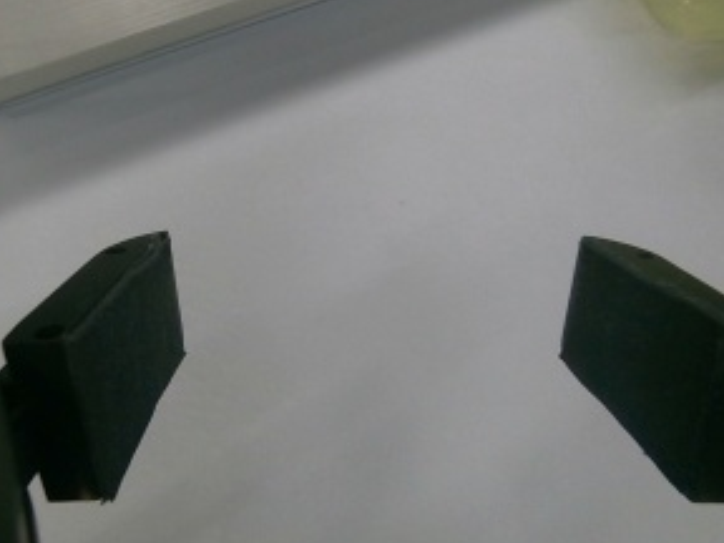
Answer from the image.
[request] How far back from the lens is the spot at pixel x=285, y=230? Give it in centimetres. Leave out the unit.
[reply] 19.3
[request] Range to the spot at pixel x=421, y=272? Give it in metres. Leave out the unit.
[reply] 0.192
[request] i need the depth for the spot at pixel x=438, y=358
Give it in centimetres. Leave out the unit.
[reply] 17.8
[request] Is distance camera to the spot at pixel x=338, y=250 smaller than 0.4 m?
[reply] yes
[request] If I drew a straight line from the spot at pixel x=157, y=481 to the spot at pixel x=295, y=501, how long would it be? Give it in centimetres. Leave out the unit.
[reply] 3.9
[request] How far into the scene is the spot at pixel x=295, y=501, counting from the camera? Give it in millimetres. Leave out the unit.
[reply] 151
